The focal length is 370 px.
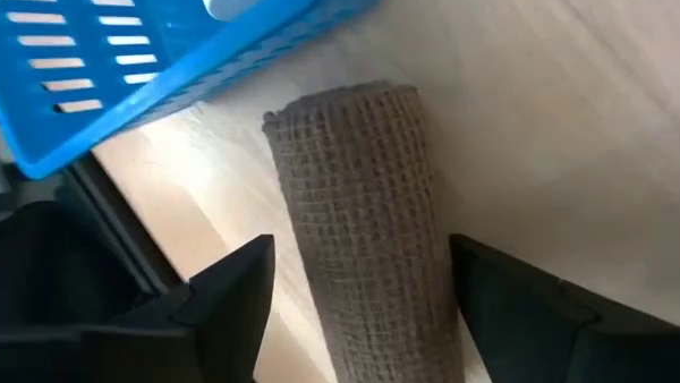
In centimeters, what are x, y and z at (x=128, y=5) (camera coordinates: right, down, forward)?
(-8.1, -7.2, 13.8)

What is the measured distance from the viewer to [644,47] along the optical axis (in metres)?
0.07

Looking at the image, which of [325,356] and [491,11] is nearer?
[491,11]

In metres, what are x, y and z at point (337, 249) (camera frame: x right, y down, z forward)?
(-0.001, 0.014, 0.088)

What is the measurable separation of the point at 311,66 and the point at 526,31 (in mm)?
58

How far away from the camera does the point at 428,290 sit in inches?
3.56

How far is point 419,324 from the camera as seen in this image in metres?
0.09

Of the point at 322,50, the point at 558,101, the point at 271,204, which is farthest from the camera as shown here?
the point at 271,204

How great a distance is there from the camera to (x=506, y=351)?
8.0 cm

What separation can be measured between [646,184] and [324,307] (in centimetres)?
7.9

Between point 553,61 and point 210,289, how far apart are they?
8.7 centimetres

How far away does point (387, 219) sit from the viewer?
8.5 centimetres

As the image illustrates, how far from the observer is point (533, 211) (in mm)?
93

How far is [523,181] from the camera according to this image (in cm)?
9.1

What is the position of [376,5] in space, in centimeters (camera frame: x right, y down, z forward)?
(1.0, -4.9, 9.7)

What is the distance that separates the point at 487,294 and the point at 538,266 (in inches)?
0.84

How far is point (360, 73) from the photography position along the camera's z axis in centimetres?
10.5

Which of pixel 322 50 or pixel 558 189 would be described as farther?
pixel 322 50

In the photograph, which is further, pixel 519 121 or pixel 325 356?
pixel 325 356

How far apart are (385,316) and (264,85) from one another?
81 mm

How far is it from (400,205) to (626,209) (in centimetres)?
5.0

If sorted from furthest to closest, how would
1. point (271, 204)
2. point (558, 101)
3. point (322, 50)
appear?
point (271, 204) > point (322, 50) > point (558, 101)

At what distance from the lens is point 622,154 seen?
0.262ft
